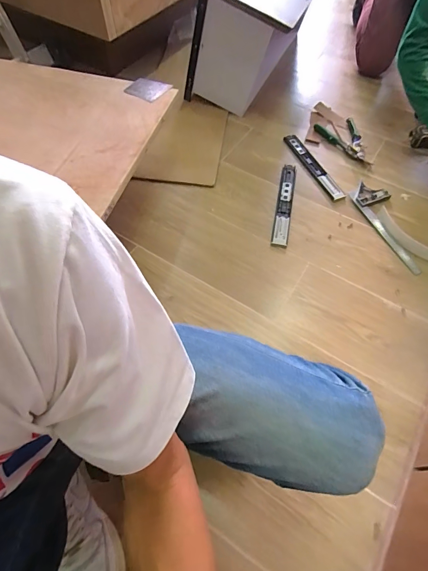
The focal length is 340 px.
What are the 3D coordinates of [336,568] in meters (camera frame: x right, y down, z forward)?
(0.200, 0.464, 0.556)

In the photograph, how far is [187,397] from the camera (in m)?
0.283

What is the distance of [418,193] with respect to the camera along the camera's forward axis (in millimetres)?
1023

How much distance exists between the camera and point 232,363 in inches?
14.28

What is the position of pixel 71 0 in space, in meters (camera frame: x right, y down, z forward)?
(-0.438, -0.875, 1.042)

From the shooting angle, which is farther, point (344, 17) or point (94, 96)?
point (344, 17)

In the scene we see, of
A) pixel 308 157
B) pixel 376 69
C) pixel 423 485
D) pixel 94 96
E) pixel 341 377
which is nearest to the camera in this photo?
pixel 341 377

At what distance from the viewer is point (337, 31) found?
163.4 cm

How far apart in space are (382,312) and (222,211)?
0.492 meters

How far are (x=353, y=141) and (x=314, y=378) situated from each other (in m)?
1.021

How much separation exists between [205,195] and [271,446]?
805mm

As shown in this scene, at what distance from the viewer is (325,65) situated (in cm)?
155.8

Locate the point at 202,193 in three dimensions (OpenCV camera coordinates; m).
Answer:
(-0.033, -0.272, 1.003)

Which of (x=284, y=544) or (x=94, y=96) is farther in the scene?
(x=94, y=96)

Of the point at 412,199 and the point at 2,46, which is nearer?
the point at 412,199

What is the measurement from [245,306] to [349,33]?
1491 millimetres

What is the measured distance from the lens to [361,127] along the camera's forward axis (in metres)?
1.172

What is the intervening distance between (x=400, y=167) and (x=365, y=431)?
104.6 cm

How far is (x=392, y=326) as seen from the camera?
79.2cm

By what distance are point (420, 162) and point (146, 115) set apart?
87.8 centimetres

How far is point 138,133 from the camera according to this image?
78.1cm

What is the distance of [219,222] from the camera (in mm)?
936

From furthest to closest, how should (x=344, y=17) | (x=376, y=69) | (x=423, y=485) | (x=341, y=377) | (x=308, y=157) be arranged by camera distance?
(x=344, y=17)
(x=376, y=69)
(x=308, y=157)
(x=423, y=485)
(x=341, y=377)
